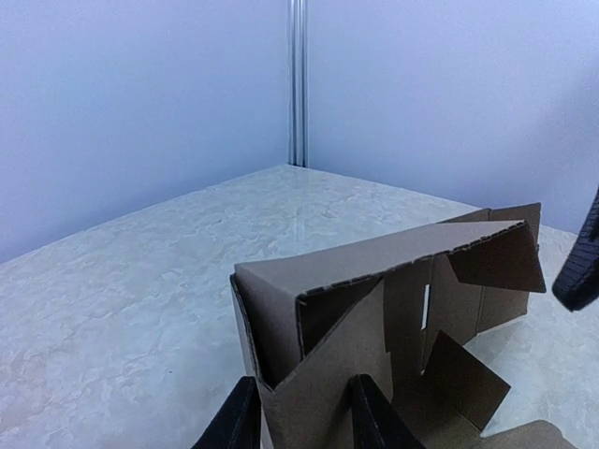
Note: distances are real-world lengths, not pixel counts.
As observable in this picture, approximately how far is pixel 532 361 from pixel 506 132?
1.338ft

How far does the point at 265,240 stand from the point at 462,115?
0.398 metres

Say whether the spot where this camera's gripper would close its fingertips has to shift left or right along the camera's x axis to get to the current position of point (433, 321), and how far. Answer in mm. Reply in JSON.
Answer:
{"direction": "right", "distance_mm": 78}

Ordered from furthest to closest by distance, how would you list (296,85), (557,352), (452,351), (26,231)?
(296,85) > (26,231) > (557,352) > (452,351)

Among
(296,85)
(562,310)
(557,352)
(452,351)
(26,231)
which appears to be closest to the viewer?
(452,351)

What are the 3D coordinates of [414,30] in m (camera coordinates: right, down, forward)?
(0.202, -0.347, 0.495)

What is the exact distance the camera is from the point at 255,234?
0.385 m

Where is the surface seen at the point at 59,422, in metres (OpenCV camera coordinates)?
(-0.149, 0.122, 0.140)

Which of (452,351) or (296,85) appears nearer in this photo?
(452,351)

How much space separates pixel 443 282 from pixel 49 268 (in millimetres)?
390

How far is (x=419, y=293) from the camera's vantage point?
6.58 inches

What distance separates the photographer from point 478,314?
0.685 ft

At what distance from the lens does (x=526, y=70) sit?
1.306ft

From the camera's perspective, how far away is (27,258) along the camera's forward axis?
318 mm

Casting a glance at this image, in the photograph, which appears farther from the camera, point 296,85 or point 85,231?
point 296,85

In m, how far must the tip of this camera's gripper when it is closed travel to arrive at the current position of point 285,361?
0.020

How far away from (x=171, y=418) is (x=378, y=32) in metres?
0.646

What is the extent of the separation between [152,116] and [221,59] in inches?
6.53

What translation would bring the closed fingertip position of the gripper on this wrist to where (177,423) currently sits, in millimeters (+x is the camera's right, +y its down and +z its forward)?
(-72, 63, 63)

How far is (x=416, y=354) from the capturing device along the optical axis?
6.98 inches

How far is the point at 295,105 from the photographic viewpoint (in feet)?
2.267

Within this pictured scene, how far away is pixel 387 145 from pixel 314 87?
0.684ft

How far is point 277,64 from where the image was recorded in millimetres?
625

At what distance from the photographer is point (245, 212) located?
0.444 meters

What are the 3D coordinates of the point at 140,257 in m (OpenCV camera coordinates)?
(-0.174, 0.036, 0.331)

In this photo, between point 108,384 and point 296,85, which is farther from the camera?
point 296,85

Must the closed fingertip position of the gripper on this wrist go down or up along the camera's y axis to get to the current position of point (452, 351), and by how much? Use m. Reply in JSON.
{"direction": "down", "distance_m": 0.021}
